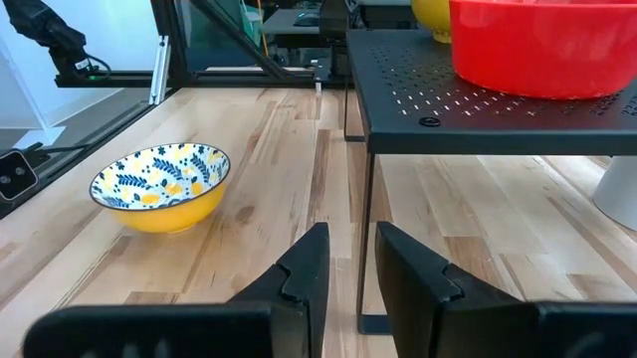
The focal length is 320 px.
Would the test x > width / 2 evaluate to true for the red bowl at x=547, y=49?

yes

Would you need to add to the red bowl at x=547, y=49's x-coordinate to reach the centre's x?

no

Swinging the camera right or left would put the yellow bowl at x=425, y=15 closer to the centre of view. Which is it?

right

